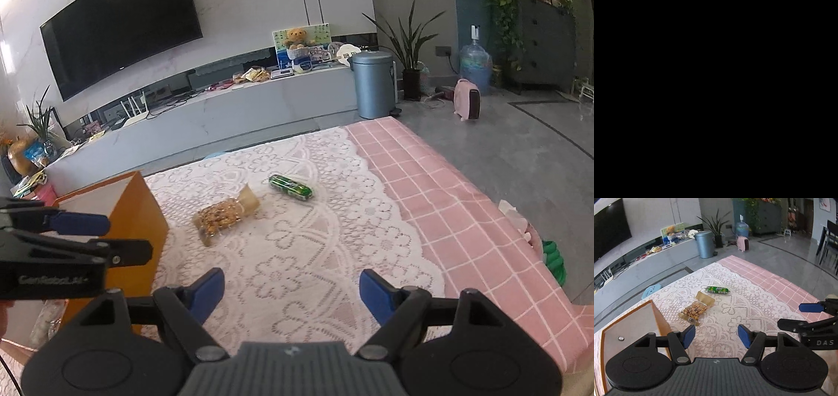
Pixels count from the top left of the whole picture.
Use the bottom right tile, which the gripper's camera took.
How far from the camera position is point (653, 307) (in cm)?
25.0

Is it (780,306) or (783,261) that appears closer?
(780,306)

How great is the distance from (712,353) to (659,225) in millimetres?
1828

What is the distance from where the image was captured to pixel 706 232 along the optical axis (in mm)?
1391

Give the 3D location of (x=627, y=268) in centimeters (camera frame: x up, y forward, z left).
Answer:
(43.3, 117.6, 122.8)

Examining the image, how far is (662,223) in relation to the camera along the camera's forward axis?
1.28 metres

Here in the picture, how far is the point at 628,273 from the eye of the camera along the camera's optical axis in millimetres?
1179

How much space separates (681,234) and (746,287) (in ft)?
5.21

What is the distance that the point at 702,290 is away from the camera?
1.441ft

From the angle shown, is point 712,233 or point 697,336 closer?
point 697,336

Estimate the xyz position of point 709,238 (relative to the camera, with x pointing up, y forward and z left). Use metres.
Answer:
(0.865, 1.445, 0.092)

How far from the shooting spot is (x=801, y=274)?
113.9 centimetres

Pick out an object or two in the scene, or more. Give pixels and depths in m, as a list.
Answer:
- green sausage wrapper [717,289]: 0.402 m

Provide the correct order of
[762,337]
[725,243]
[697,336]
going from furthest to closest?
[725,243]
[697,336]
[762,337]

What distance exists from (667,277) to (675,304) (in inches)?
45.56

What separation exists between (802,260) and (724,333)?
6.413ft

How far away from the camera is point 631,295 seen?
3.993 feet

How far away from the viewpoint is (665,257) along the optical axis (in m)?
1.43
